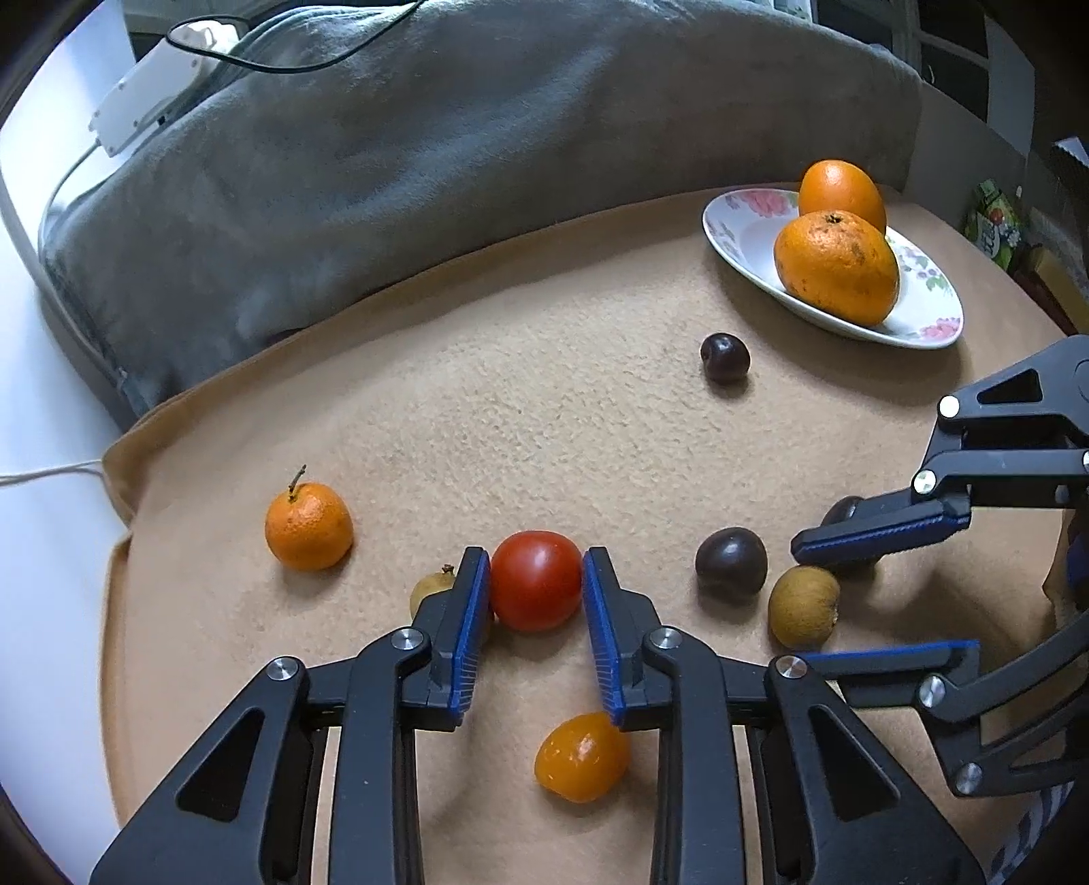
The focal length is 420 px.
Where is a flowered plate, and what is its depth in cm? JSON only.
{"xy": [735, 225], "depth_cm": 21.6}
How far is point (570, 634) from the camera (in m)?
0.125
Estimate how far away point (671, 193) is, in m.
0.237
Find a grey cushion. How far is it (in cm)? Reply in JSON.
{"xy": [443, 170], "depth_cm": 18.1}
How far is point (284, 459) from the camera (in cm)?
18.8
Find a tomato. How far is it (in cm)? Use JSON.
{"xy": [535, 580], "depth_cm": 11.4}
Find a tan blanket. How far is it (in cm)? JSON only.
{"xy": [544, 410], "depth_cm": 17.8}
